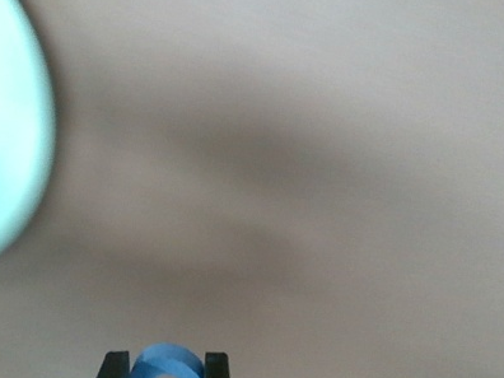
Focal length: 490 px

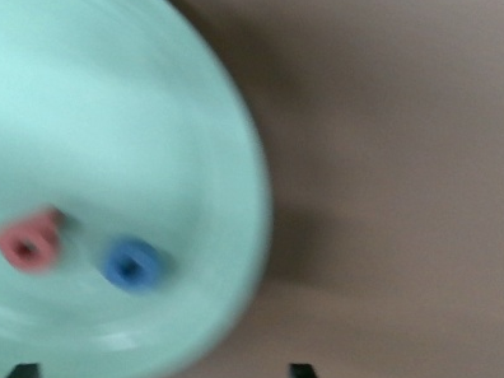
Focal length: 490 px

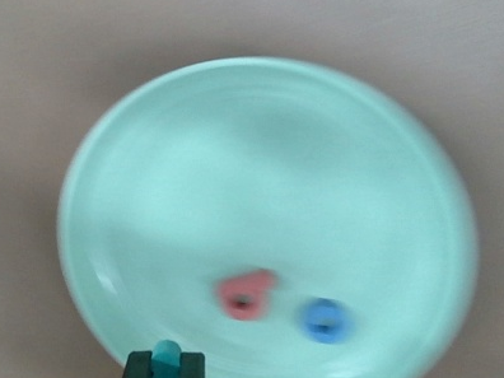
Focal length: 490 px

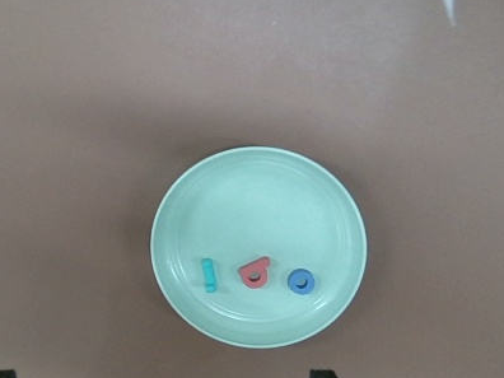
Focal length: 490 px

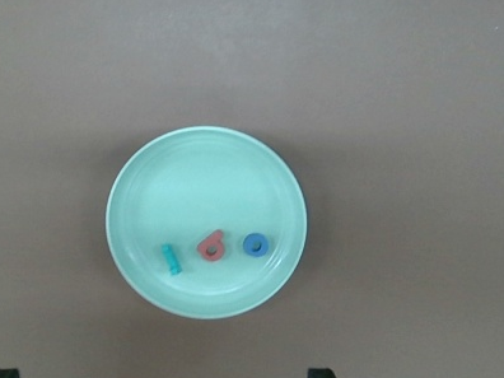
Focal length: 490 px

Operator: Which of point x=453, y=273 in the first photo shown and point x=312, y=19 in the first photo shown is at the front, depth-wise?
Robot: Point x=312, y=19 in the first photo shown is nearer the lens.
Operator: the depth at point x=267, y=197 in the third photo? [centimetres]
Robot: I'd estimate 25.6 centimeters.
